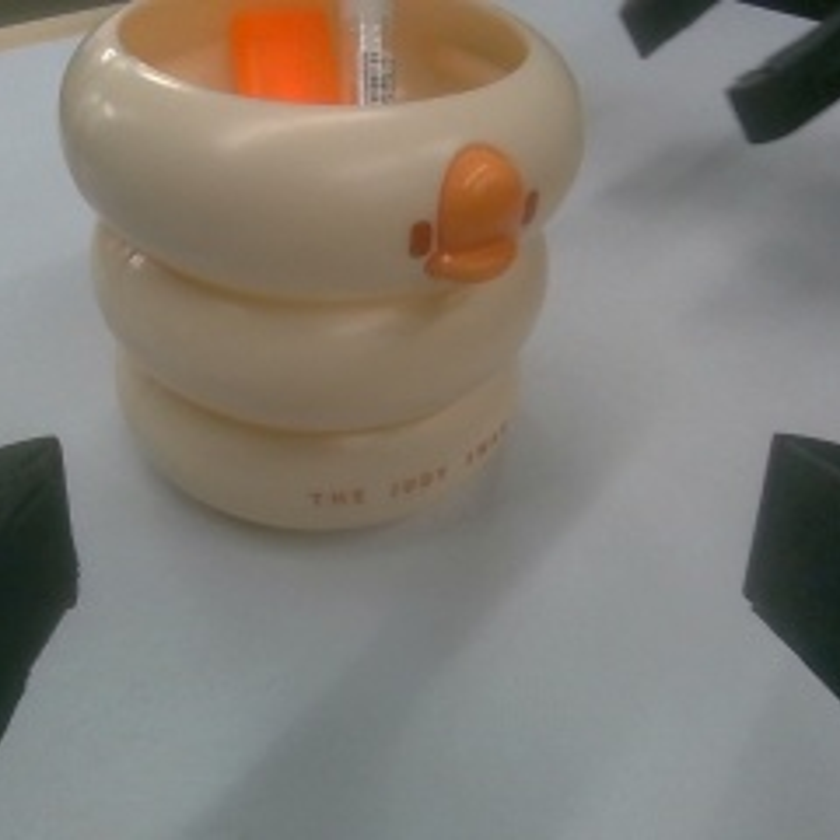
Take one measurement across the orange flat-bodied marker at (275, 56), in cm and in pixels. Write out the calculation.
True size ≈ 2.2 cm
Endpoints: (236, 56), (334, 56)
Apparent size = 334 − 236 = 98 px
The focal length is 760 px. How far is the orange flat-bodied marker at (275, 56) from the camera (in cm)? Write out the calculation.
Distance = focal length × true size ÷ apparent size = 760 × 2.2 ÷ 98 = 17.1 cm
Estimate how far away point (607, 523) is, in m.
0.187
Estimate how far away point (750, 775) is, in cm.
14.5
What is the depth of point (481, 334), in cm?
14.4
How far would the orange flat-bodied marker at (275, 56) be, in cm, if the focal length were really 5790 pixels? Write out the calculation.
Distance = focal length × true size ÷ apparent size = 5790 × 2.2 ÷ 98 = 130.0 cm
